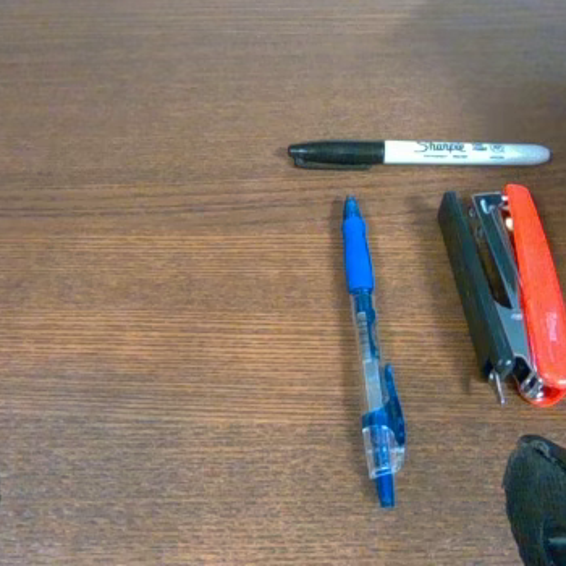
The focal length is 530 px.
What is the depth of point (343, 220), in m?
0.256
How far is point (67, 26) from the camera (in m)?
0.376
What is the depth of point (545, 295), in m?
0.212
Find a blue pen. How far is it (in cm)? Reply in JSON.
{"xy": [382, 413], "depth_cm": 20.1}
